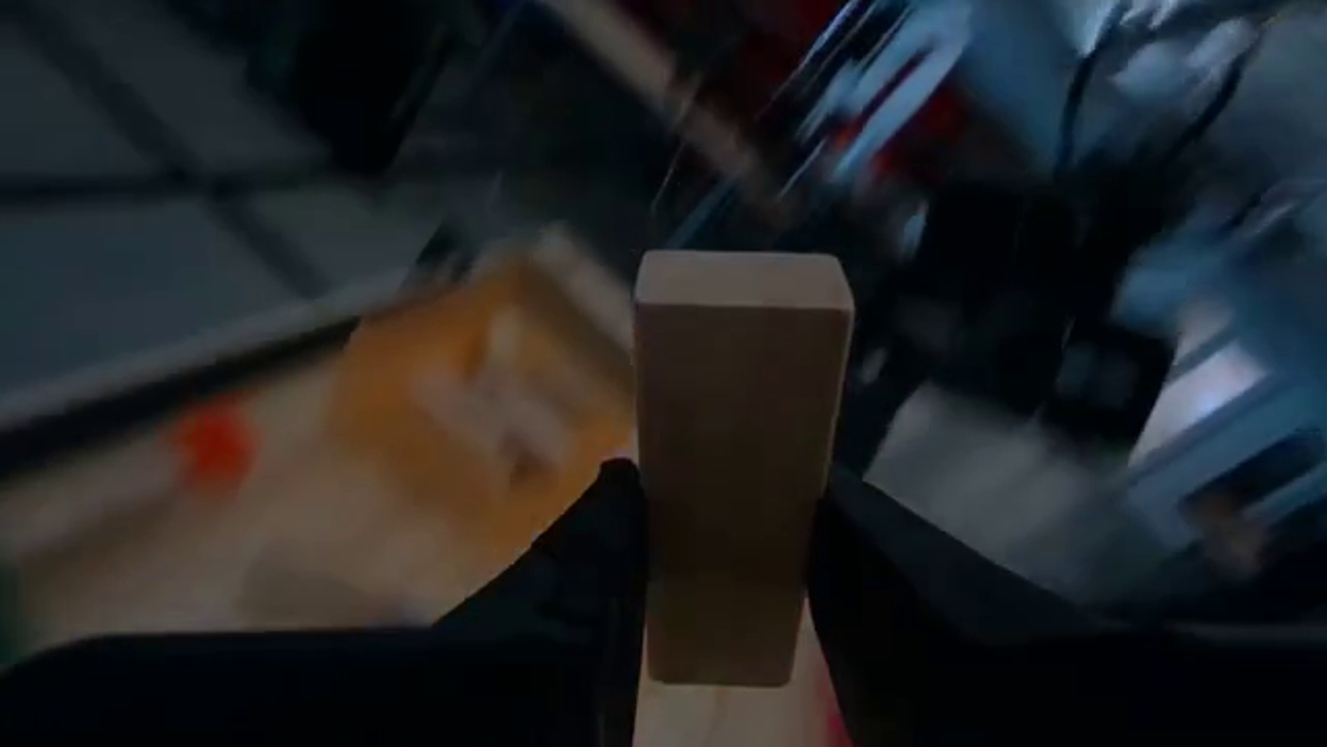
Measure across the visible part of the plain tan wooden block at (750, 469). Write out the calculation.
Real size: about 2.4 cm
Opposite edges: (642, 467), (827, 471)
Size in pixels = sqrt((827 - 642)^2 + (471 - 467)^2) = 185 px
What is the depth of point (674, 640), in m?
0.107
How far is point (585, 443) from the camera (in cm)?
61.4
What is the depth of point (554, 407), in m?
0.598
